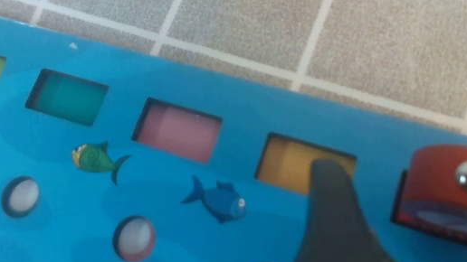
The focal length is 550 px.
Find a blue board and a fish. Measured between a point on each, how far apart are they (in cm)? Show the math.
Blue board: at (52, 255), depth ~ 15.7 cm
Fish: at (223, 202), depth ~ 15.1 cm
Offset in the image plane ~ 5.1 cm
Depth offset = 15.7 - 15.1 = 0.6 cm
Straight-line distance = sqrt(offset in the image plane**2 + depth offset**2) = sqrt(5.1**2 + 0.6**2) = 5.1 cm
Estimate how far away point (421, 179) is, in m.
0.116
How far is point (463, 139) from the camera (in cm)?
14.5
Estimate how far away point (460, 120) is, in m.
0.152
